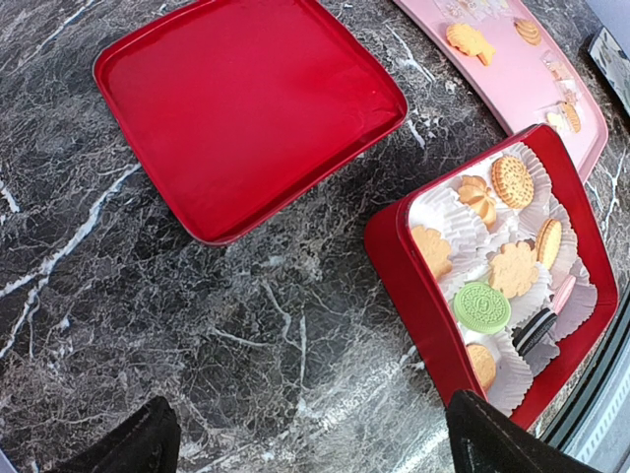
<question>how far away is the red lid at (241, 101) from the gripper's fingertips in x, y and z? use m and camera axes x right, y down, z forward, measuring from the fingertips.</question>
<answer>-0.049, -0.151, 0.132</answer>
